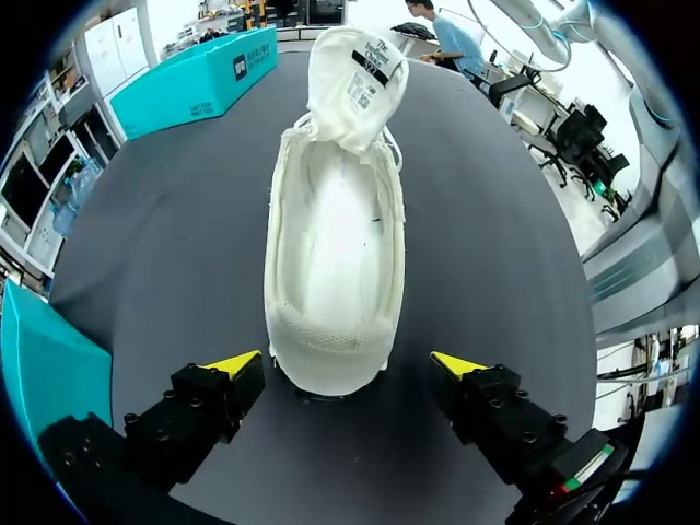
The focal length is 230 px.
The estimated depth of pixel (439, 203) from the camera is 247mm.
As the crow flies, pixel (155, 232) to pixel (439, 203) is 340mm.
Pixel (516, 264) appears at a camera distance of 225mm.
As the crow flies, pixel (516, 264) to pixel (302, 453) is 297mm.
Between pixel (236, 170) and pixel (331, 85), the lens is nearest to pixel (331, 85).
